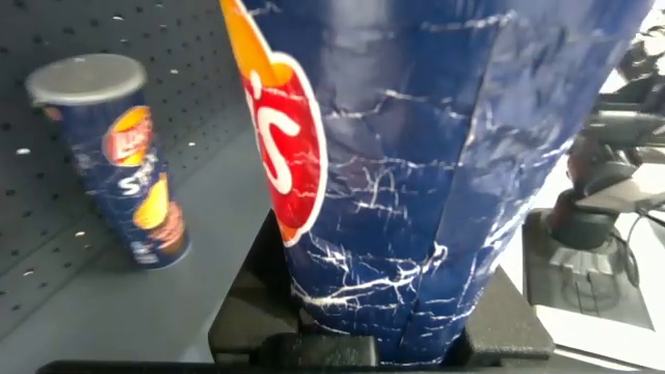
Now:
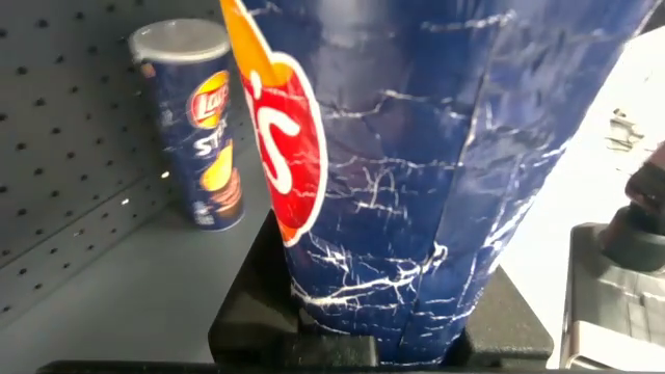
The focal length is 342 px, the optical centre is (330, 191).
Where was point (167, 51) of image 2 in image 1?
[72, 92]
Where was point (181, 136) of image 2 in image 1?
[101, 178]
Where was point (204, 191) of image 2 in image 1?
[140, 230]
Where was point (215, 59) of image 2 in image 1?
[129, 96]
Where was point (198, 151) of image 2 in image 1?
[125, 190]
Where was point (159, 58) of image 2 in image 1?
[64, 100]
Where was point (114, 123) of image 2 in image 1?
[27, 170]
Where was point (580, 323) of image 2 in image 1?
[537, 307]
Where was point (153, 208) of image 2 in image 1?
[89, 253]
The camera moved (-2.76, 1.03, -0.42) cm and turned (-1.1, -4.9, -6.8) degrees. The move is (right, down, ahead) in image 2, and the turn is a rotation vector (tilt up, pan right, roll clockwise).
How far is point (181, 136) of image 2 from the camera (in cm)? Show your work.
In image 1: (101, 178)
Lens distortion: small
Corrected for the turn = (101, 178) rotated by (1.1, 4.9, 6.8) degrees = (144, 148)
Shift in x = 144 − 181 = -37 px
Pixels from centre = 144 − 330 = -186 px
Depth = (focal length × move right − pixels from centre × move ahead) / shift = (342 × (-2.76) − (-186) × (-0.42)) / (-37) = (-943.92 − 78.12) / (-37) = -1022.04 / (-37) = 27.6 cm
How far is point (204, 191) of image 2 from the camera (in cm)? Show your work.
In image 1: (140, 230)
Lens distortion: small
Corrected for the turn = (140, 230) rotated by (1.1, 4.9, 6.8) degrees = (174, 202)
Shift in x = 174 − 204 = -30 px
Pixels from centre = 174 − 330 = -156 px
Depth = (focal length × move right − pixels from centre × move ahead) / shift = (342 × (-2.76) − (-156) × (-0.42)) / (-30) = (-943.92 − 65.52) / (-30) = -1009.44 / (-30) = 33.6 cm
